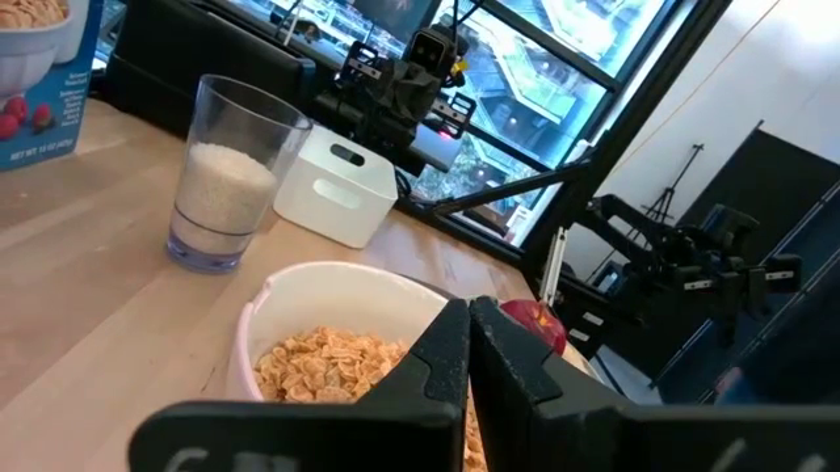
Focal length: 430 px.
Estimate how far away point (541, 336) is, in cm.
39.5
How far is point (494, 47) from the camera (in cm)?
332.1
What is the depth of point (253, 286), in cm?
37.7
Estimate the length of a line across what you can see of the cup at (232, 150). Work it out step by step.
Real size: about 16.1 cm
Edges: (177, 261), (262, 91)
Size in pixels = sqrt((262 - 177)^2 + (261 - 91)^2) = 190 px
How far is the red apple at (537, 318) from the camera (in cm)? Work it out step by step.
Real size: about 6.2 cm
Edges: (514, 300), (566, 341)
Size in pixels = sqrt((566 - 514)^2 + (341 - 300)^2) = 66 px
Distance = focal length * real size / size in pixels = 430 * 6.2 / 66 = 40.4 cm
